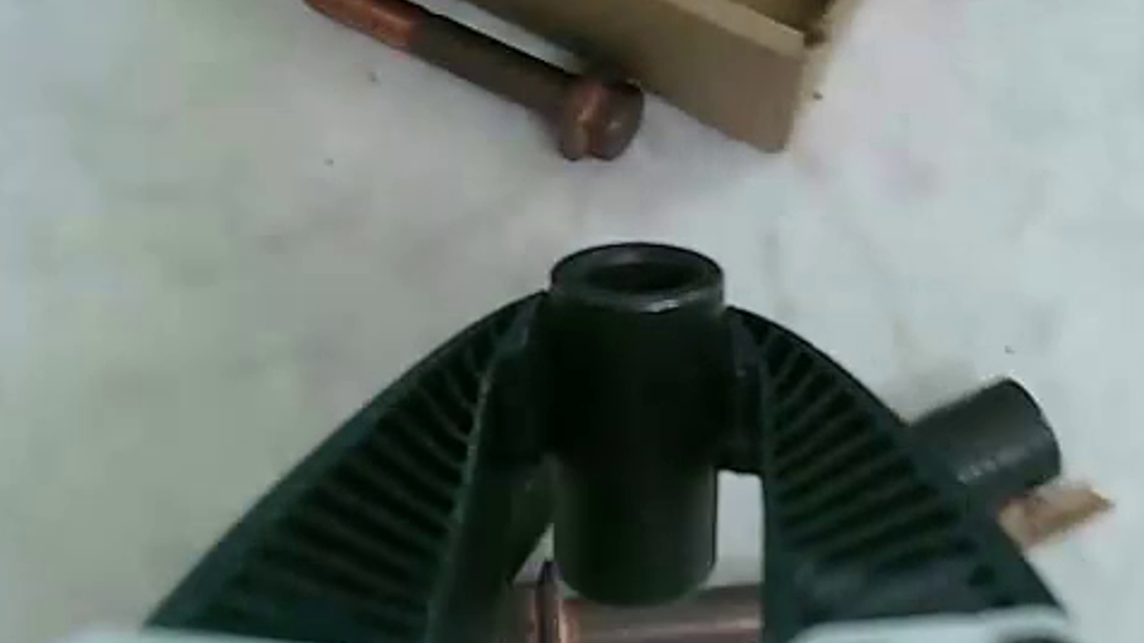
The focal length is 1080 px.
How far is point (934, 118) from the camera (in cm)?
21.7
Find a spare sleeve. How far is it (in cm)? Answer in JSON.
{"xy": [989, 442], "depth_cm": 17.8}
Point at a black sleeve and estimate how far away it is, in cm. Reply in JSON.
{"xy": [636, 430], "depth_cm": 12.1}
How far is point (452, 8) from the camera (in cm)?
22.9
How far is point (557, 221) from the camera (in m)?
0.207
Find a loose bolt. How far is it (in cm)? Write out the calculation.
Position in the image: (473, 58)
Edge pixels: (312, 8), (634, 133)
Span in pixels = sqrt((634 - 312)**2 + (133 - 8)**2) = 345 px
Physical span ~ 7.3 cm
Depth = focal length * physical span / span in pixels = 1080 * 7.3 / 345 = 22.9 cm
